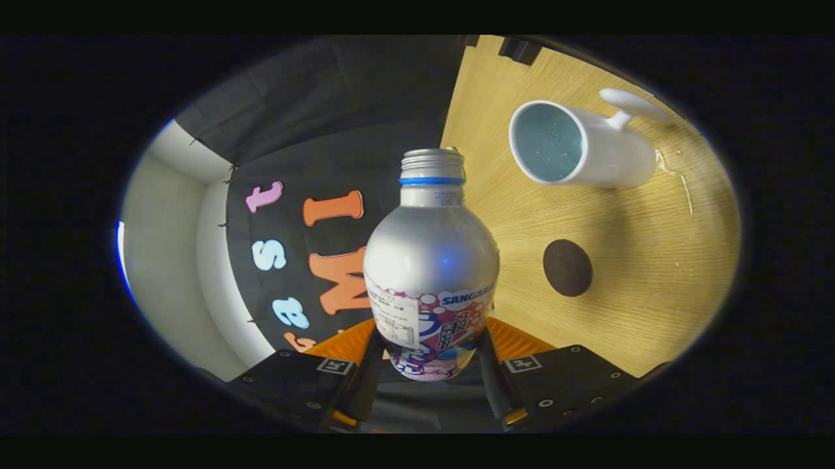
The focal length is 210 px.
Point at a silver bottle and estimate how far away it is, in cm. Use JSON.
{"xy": [430, 264], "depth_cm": 7.7}
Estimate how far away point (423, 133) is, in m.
0.688
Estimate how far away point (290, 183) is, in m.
0.704
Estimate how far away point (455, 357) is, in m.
0.105
